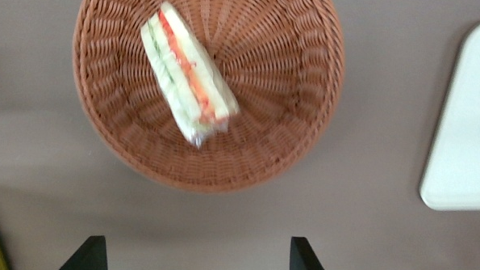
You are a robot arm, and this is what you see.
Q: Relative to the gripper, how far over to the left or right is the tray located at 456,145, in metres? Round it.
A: 0.33 metres to the right
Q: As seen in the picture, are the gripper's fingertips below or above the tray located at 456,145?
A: Below
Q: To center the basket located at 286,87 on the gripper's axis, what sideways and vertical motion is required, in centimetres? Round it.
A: 9 centimetres to the right, then 8 centimetres up
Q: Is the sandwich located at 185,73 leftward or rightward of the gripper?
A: Left
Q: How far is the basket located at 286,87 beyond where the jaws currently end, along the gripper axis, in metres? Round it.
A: About 0.24 metres
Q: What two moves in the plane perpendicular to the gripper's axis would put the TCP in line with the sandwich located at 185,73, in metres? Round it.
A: 0.02 metres to the left, then 0.09 metres up
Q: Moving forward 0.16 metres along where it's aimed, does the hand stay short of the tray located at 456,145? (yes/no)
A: Yes
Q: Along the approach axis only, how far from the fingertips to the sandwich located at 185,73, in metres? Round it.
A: About 0.15 metres
